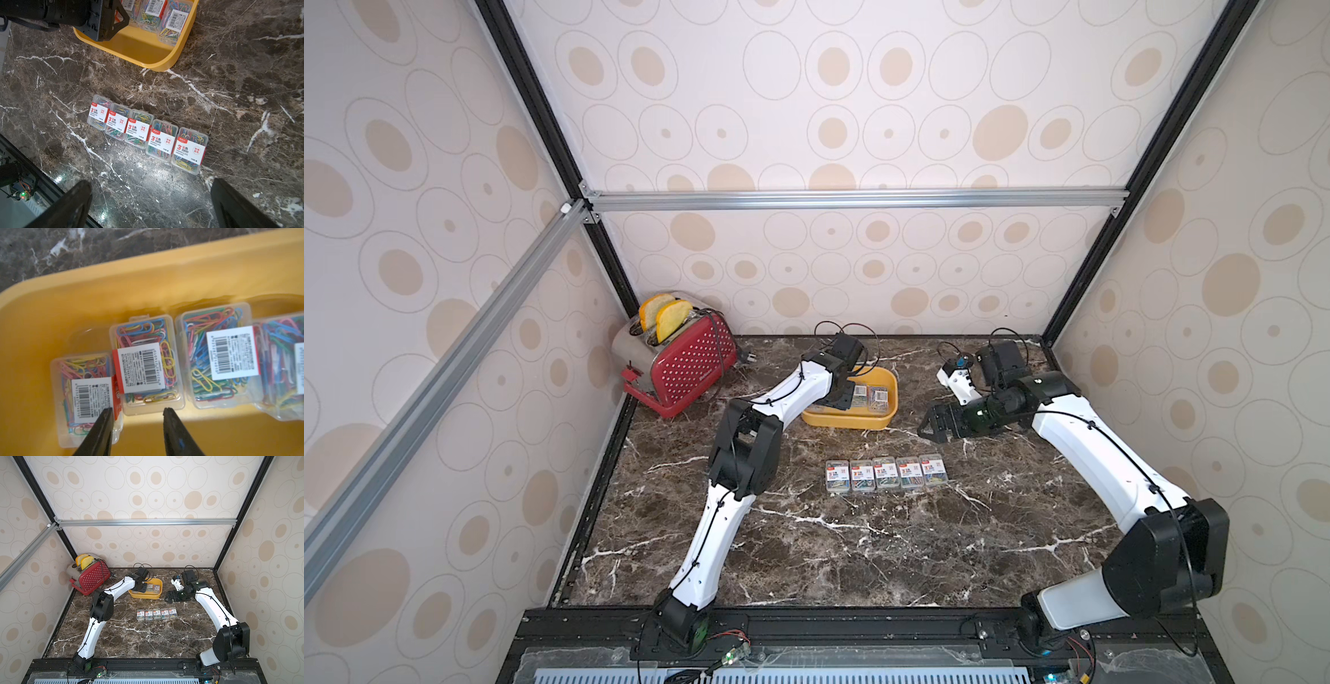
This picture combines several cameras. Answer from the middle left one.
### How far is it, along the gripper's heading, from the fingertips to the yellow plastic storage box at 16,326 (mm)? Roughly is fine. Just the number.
9

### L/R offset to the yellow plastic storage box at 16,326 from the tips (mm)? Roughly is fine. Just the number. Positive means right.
-72

